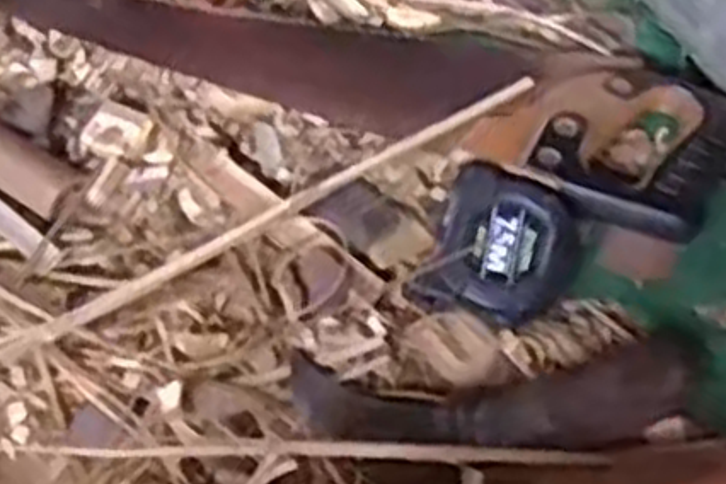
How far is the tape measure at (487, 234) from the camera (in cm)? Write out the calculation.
Edge pixels: (441, 224), (576, 276)
Actual size ≈ 8.4 cm
Size in the image = √((576 − 441)² + (276 − 224)²) = 145 px
Focal length ≈ 1200 px
Distance = focal length × actual size ÷ size in the image = 1200 × 8.4 ÷ 145 = 69.5 cm
